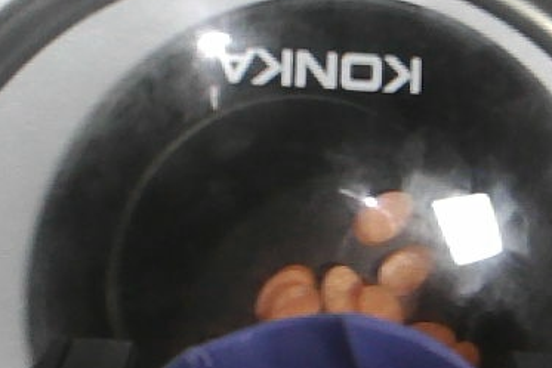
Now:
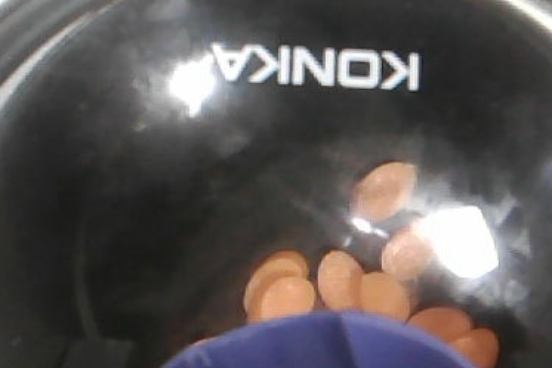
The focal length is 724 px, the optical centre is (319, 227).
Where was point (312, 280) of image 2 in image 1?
[318, 289]
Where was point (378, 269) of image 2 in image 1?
[377, 282]
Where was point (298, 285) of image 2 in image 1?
[304, 294]
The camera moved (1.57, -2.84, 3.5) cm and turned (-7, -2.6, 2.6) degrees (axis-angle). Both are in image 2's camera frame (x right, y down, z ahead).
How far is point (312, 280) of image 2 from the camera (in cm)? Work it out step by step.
Same point in image 1: (318, 289)
Lens distortion: small
Corrected for the turn = (318, 289) rotated by (7, 2.6, -2.6) degrees = (352, 200)
Disparity in y = 200 − 280 = -80 px
Pixels from centre = 200 − 227 = -27 px
Depth = (focal length × move down − pixels from centre × move ahead) / disparity = (724 × (-2.84) − (-27) × 3.5) / (-80) = (-2056.16 − (-94.5)) / (-80) = -1961.66 / (-80) = 24.5 cm
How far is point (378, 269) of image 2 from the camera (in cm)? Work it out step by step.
Same point in image 1: (377, 282)
Lens distortion: small
Corrected for the turn = (377, 282) rotated by (7, 2.6, -2.6) degrees = (411, 190)
Disparity in y = 190 − 269 = -79 px
Pixels from centre = 190 − 227 = -37 px
Depth = (focal length × move down − pixels from centre × move ahead) / disparity = (724 × (-2.84) − (-37) × 3.5) / (-79) = (-2056.16 − (-129.5)) / (-79) = -1926.66 / (-79) = 24.4 cm
